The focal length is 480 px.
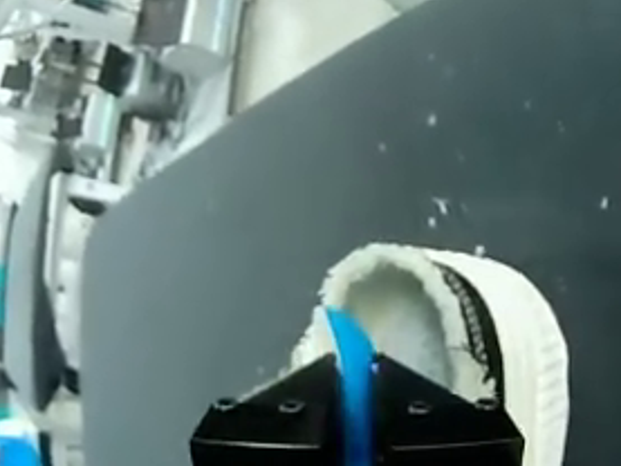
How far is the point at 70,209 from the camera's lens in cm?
118.3

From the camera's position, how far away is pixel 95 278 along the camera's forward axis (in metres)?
0.548

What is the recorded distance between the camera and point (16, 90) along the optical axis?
2997mm

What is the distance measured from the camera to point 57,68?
331.0 centimetres

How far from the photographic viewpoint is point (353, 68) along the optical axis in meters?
0.235

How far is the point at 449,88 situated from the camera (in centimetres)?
18.5

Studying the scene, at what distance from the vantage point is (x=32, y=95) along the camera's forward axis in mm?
3117

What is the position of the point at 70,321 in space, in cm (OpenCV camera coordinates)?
(-62.1, 23.7, 110.3)

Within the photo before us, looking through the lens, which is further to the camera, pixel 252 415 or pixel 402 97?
pixel 402 97

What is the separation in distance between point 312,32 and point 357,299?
1.536 m

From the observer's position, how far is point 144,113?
6.951 ft

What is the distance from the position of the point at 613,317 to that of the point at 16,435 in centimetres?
148.6

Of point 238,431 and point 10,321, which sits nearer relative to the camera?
point 238,431

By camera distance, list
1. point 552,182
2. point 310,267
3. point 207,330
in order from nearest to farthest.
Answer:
point 552,182 < point 310,267 < point 207,330

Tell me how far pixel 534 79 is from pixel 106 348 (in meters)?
0.485

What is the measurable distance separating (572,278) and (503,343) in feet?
0.167

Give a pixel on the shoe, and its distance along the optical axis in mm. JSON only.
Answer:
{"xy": [507, 325], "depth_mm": 108}

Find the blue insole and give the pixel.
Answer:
(350, 357)

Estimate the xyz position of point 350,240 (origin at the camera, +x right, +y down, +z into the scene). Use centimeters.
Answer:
(1.8, 0.4, 21.7)
